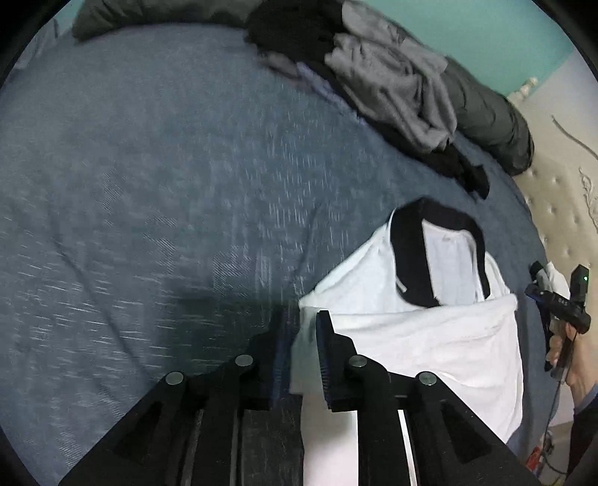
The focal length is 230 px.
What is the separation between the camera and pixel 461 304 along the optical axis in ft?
0.721

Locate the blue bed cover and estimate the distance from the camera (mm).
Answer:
(150, 187), 139 mm

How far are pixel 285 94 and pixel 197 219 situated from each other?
221 millimetres

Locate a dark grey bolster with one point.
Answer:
[486,112]

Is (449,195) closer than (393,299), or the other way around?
(393,299)

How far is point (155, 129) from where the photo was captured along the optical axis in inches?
6.21

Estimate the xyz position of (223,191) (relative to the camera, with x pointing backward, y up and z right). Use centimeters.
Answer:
(-16.1, 4.7, -5.6)

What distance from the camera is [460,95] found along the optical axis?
0.472m

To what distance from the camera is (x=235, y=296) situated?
13.6cm

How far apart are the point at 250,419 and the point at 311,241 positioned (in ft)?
0.431

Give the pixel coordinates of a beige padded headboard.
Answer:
[561,187]

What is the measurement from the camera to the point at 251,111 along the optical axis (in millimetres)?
211

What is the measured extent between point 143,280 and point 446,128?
1.718 feet

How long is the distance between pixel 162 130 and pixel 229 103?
0.083 meters

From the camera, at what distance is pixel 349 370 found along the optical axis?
0.073 m

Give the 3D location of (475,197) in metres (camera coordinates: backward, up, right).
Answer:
(-0.400, 0.131, 0.405)

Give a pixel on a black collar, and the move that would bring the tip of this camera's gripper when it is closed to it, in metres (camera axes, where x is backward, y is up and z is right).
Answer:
[412, 268], offset (-0.058, 0.022, 0.101)

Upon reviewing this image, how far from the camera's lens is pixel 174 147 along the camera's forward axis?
0.521 feet

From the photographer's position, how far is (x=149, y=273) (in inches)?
4.70

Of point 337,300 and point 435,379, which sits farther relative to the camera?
point 337,300

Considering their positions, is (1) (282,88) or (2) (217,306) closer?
(2) (217,306)
